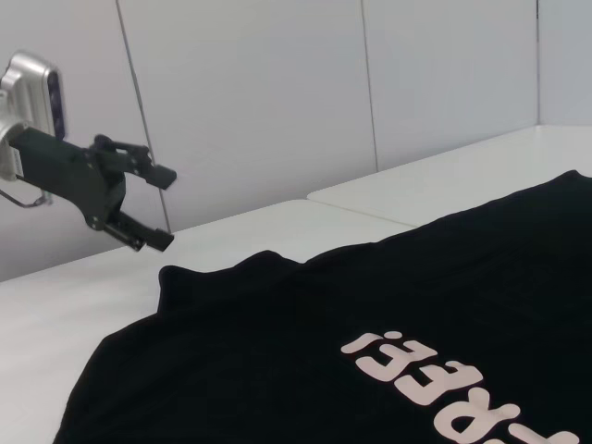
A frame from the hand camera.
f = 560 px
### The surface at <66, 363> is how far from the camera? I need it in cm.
47.1cm

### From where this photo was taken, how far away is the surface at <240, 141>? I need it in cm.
88.7cm

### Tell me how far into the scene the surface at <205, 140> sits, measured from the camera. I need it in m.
0.861m

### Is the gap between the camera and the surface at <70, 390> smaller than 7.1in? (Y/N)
N

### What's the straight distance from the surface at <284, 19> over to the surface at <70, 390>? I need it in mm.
646mm

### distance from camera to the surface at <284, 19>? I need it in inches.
34.4in

